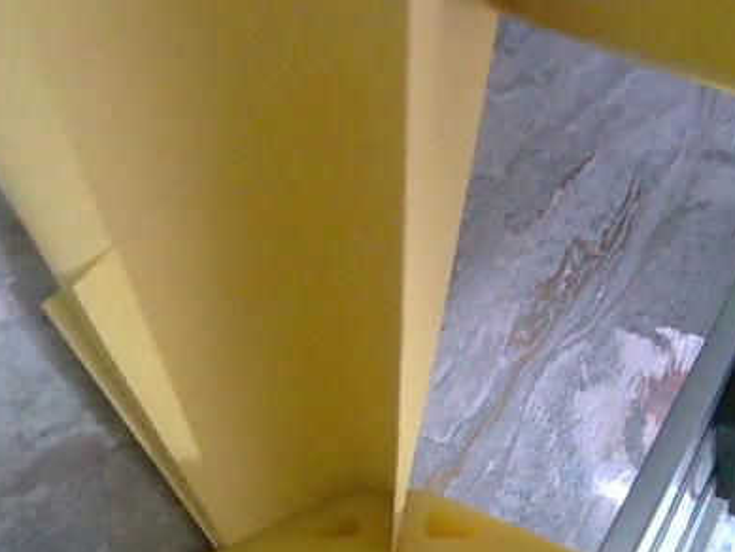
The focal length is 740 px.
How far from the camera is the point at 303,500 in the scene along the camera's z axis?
8.1 cm

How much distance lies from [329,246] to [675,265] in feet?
0.47

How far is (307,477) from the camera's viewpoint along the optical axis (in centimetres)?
7.8

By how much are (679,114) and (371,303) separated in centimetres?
12.1

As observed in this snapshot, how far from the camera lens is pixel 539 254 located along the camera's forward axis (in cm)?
11.9

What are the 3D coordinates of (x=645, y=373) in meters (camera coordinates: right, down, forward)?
(0.067, 0.023, 0.178)

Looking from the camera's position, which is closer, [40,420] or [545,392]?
[40,420]

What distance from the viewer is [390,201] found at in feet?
0.18

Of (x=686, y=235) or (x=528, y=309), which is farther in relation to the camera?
(x=686, y=235)

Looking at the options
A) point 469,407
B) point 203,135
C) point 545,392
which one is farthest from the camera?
point 545,392

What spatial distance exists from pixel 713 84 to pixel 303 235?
31 mm

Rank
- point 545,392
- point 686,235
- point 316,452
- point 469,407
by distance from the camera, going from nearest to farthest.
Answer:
1. point 316,452
2. point 469,407
3. point 545,392
4. point 686,235

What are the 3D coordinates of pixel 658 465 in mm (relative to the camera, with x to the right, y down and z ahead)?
(84, 55, 214)

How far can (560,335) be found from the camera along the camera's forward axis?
133 mm

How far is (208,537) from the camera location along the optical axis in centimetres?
7.6

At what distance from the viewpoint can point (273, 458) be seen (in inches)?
2.93

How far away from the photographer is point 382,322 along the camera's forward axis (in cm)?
6.3

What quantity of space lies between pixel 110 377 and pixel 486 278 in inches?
2.39

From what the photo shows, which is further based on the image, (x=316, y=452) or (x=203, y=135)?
(x=316, y=452)

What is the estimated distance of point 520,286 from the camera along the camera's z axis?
0.12 m

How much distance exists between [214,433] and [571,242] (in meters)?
0.08

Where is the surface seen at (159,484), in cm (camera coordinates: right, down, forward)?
(-1.9, 1.9, 7.0)

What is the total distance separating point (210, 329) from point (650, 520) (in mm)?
193
